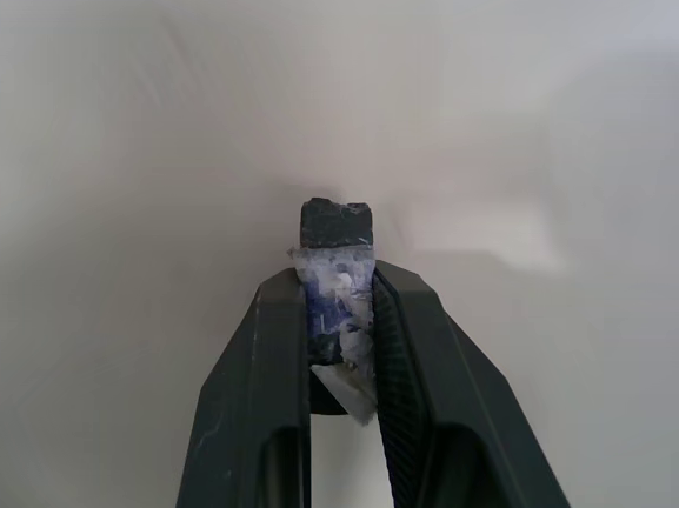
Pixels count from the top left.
Estimate the camera's range to the small dark grey block. Use inches.
3.5 inches
Length of the small dark grey block (longest side) (inches)?
0.5 inches
